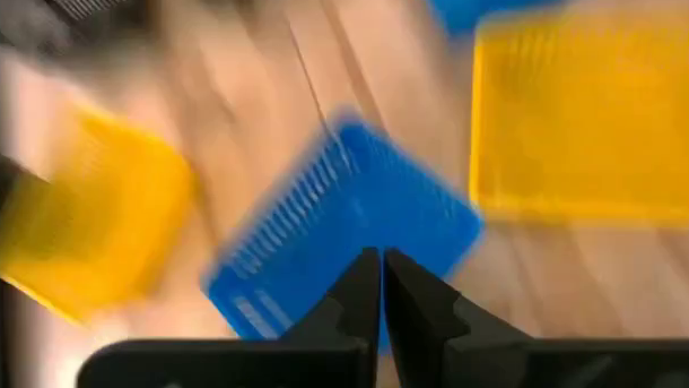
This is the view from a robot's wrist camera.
Who's closer to the camera, the spot at <566, 200> or the spot at <220, 122>?
Answer: spot at <566, 200>
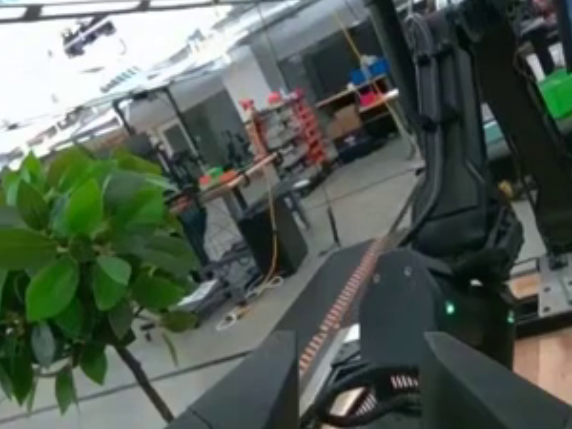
Who's closer to the camera, the spot at <262, 52> or the spot at <532, 105>?
Answer: spot at <532, 105>
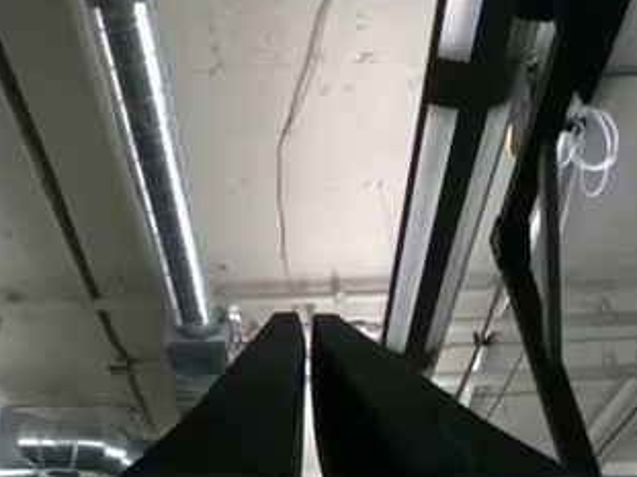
Who's closer to the camera, the spot at <556, 242> or the spot at <418, 473>?
Answer: spot at <418, 473>
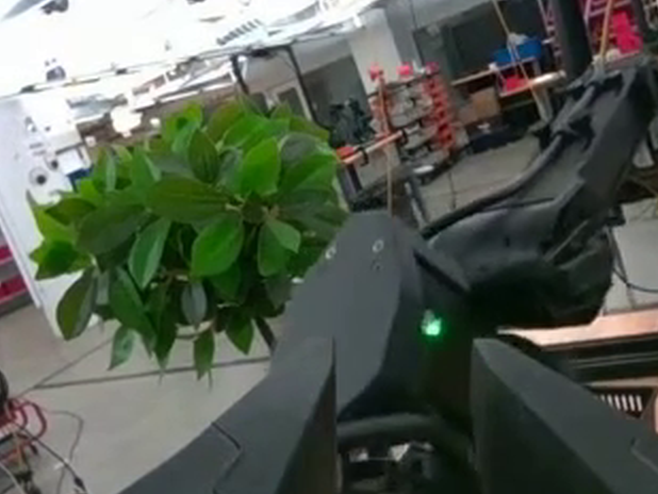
Who's closer to the camera, the spot at <437, 452> or the spot at <109, 245>?
Answer: spot at <437, 452>
